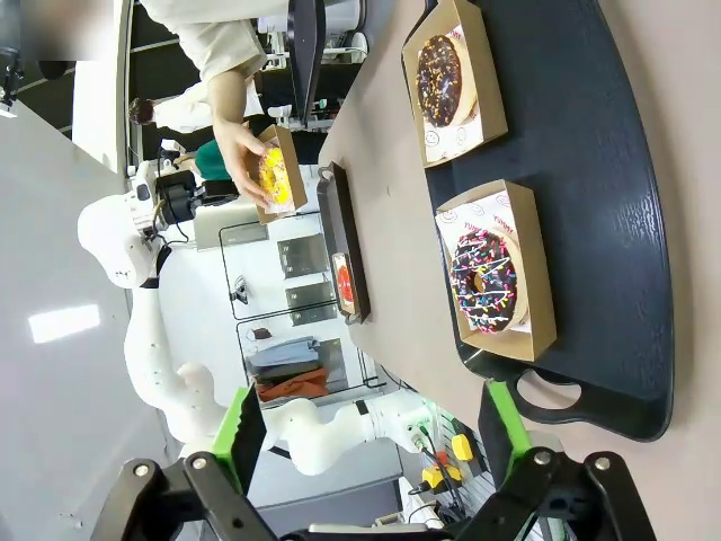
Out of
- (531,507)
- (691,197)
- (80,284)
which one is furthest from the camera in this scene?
(80,284)

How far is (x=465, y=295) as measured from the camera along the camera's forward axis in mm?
374

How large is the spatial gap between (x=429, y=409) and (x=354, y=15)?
282.1 centimetres

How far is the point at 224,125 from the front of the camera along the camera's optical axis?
25.41 inches

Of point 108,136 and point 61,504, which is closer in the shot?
point 61,504

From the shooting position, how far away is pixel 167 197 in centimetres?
62.7

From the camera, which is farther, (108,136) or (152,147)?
(152,147)

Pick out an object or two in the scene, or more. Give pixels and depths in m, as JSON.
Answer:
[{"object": "dark chocolate donut", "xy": [439, 77], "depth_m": 0.346}, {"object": "sprinkled chocolate donut", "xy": [487, 283], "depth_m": 0.339}, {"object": "black handled tray", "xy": [631, 225], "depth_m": 0.219}]

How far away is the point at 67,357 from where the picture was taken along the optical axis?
7.631 ft

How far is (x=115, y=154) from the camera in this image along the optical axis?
367.8 centimetres

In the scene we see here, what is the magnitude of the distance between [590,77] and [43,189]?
326.8 cm

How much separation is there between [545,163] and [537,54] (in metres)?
0.09

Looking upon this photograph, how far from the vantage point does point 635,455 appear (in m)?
0.23

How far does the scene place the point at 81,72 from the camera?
335.7 centimetres

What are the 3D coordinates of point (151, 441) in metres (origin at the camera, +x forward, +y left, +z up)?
(3.456, 2.127, -1.602)

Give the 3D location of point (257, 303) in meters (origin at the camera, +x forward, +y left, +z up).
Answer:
(4.508, 1.227, -0.272)

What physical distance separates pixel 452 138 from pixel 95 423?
3249 mm

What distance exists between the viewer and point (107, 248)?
62.4cm
